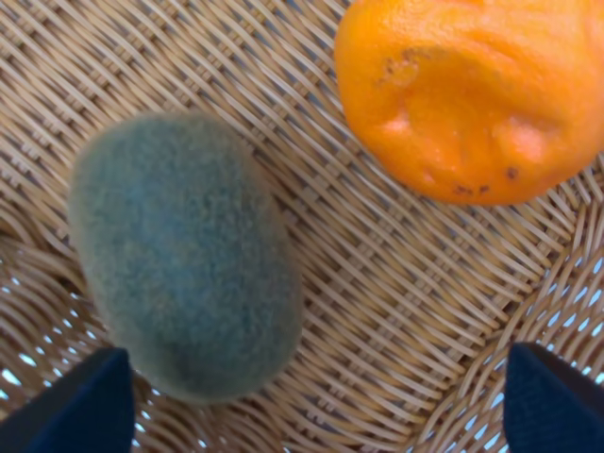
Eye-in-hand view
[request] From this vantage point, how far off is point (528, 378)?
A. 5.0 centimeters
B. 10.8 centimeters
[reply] B.
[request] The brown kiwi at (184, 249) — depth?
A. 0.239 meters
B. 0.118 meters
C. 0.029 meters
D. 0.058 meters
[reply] B.
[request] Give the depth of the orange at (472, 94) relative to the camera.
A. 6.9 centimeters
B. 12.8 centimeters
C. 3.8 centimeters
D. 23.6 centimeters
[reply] B.
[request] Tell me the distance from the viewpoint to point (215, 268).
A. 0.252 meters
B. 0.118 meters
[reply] B.
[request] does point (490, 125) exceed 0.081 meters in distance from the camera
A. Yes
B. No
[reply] A.
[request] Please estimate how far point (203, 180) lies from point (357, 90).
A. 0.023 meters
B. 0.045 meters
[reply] B.
